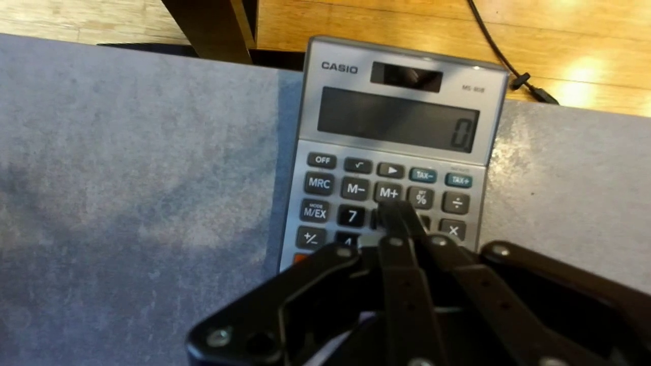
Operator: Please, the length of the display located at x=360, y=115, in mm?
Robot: 81
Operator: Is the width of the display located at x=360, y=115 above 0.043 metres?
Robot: nope
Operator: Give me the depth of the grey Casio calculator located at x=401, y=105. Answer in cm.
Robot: 19.1
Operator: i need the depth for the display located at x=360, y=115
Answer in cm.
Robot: 19.1
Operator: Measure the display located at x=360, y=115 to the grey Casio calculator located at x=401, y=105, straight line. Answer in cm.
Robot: 2.1
